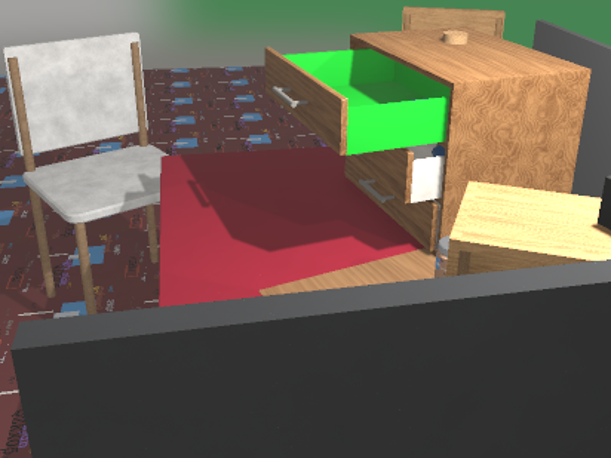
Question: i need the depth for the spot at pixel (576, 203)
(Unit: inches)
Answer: approx. 36.0 in

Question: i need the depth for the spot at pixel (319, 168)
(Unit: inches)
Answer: approx. 72.3 in

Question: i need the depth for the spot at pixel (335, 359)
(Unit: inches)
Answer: approx. 12.9 in

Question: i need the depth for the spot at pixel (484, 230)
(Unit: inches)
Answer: approx. 33.3 in

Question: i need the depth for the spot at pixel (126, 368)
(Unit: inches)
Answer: approx. 12.2 in

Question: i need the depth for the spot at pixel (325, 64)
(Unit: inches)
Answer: approx. 63.0 in

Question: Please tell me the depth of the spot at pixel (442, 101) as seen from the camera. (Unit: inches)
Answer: approx. 50.0 in

